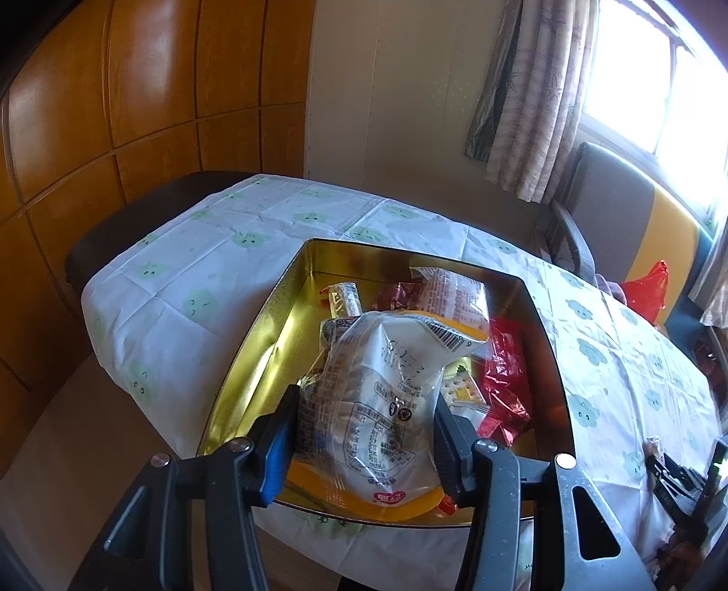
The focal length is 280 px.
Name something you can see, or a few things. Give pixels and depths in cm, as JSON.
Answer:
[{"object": "gold-lined rectangular tin", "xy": [255, 359], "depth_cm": 23.1}, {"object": "white-and-yellow plastic snack bag", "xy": [378, 409], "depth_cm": 9.0}]

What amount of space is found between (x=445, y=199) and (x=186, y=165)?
123.6 centimetres

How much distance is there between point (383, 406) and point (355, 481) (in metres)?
0.028

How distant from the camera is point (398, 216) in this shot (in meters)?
0.489

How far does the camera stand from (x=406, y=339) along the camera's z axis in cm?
9.9

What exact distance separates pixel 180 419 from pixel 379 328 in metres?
0.220

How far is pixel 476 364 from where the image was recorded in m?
0.264

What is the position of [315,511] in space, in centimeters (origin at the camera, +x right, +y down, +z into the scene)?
(-2.6, 11.0, 12.9)

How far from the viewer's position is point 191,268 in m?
0.343

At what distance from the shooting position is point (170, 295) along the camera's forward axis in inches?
11.85

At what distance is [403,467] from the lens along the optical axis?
0.087m

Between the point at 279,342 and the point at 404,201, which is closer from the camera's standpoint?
the point at 279,342

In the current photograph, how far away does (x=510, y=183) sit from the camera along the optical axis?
2.894 ft

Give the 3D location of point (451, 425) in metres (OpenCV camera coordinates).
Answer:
(0.030, 0.037, 0.086)

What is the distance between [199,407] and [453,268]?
307 mm

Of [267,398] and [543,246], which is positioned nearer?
[267,398]

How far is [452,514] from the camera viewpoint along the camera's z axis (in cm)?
16.9
